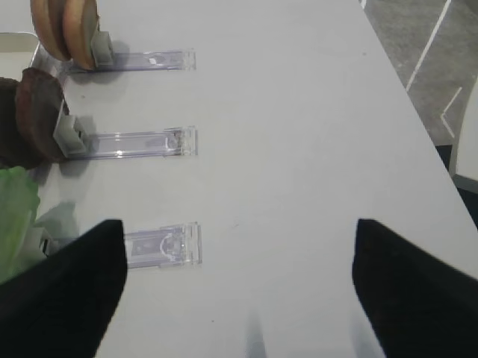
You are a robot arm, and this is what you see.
Input: what's the forward distance to the placed bun at x=80, y=18 from the fingertips along the gripper's axis
In cm, please.
Output: 33.7 centimetres
Input: Which way, and how far, should the hand shift sideways to be centered on the placed bun at x=80, y=18? In cm, please.
Output: left 17.6 centimetres
